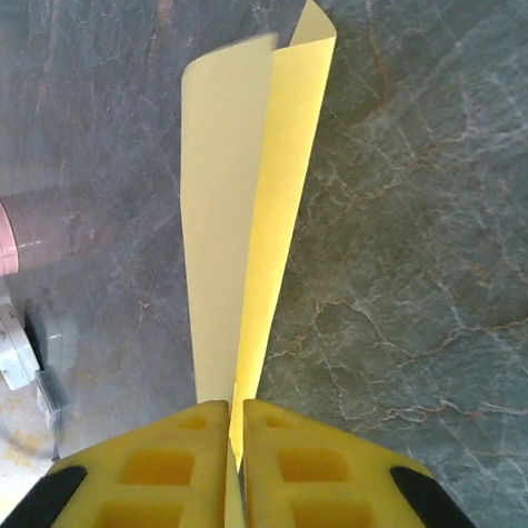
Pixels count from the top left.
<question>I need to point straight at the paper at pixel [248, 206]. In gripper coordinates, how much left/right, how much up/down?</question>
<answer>right: 0.004 metres, up: 0.024 metres</answer>
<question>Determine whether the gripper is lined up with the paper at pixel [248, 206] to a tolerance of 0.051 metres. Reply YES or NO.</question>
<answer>YES</answer>
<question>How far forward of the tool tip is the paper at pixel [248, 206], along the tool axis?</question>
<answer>0.071 metres</answer>
